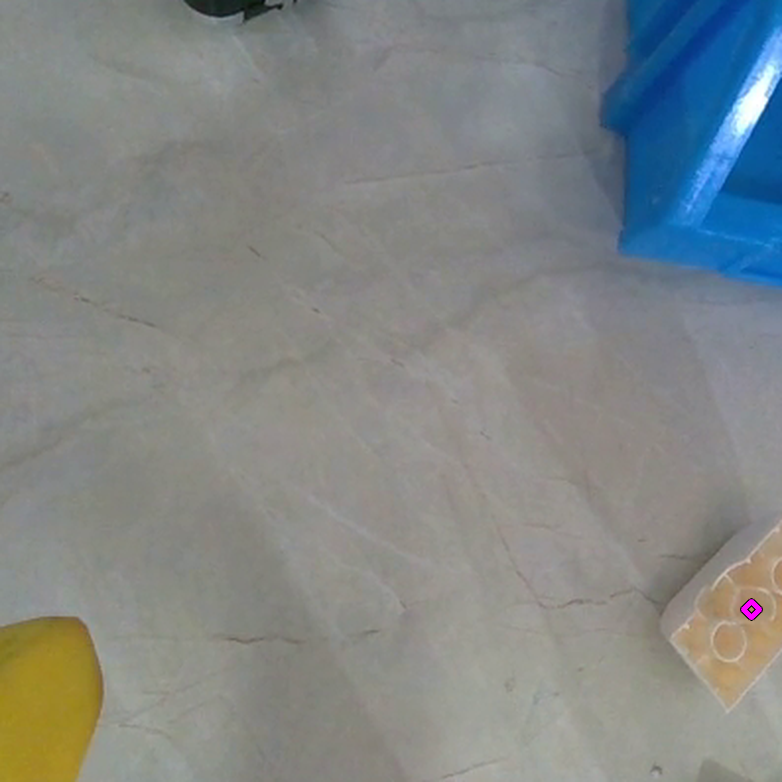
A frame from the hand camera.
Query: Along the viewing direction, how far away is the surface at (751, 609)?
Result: Looks like 260 mm.
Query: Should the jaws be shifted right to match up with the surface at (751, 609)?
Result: Yes
